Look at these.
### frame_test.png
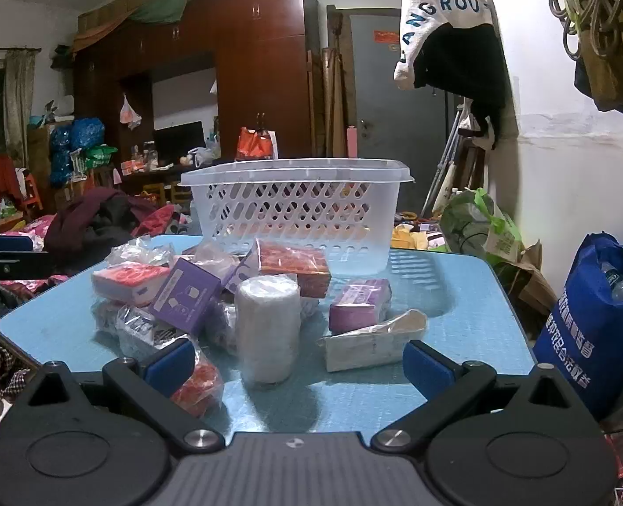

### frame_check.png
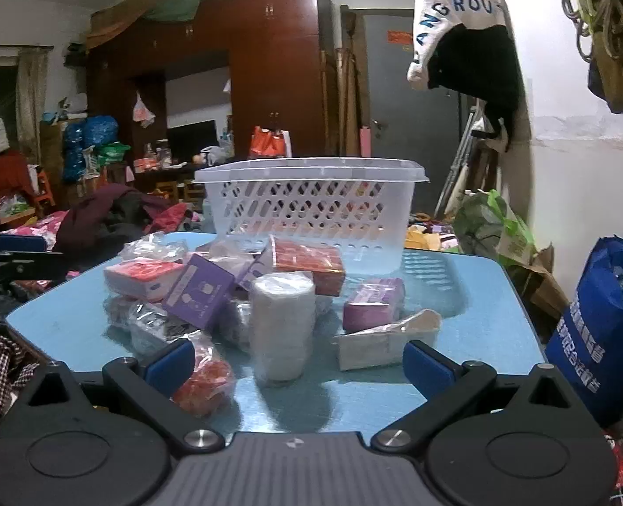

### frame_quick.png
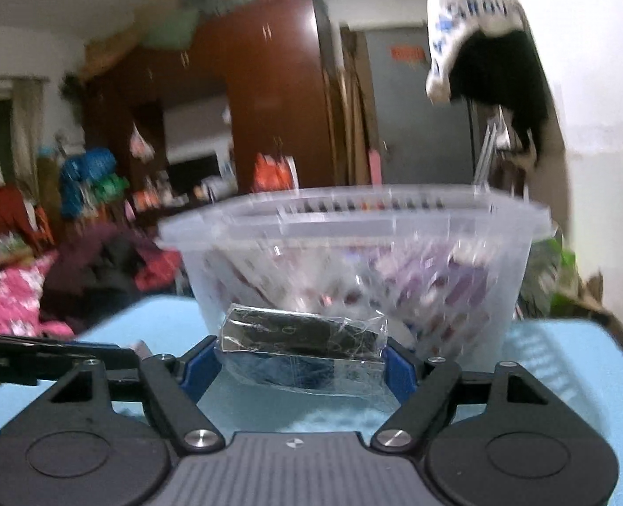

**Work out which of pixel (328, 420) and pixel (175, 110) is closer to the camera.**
pixel (328, 420)

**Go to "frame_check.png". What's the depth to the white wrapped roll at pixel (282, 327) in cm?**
20.1

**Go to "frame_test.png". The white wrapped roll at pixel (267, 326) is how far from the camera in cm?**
20.0

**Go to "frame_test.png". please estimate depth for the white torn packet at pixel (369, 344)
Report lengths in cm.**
22.6

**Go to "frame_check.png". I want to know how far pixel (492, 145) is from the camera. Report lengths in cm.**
126.7

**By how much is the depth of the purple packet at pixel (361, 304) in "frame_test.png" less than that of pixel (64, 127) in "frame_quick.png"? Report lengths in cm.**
256.9

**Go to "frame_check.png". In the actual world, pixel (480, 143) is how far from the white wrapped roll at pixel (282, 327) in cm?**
175.2

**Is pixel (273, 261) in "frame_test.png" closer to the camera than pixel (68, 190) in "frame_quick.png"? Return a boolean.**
True

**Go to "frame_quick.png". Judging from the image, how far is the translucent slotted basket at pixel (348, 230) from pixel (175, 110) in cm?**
340.5

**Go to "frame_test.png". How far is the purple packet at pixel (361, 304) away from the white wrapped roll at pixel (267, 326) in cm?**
9.0

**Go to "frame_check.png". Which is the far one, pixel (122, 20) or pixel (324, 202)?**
pixel (122, 20)

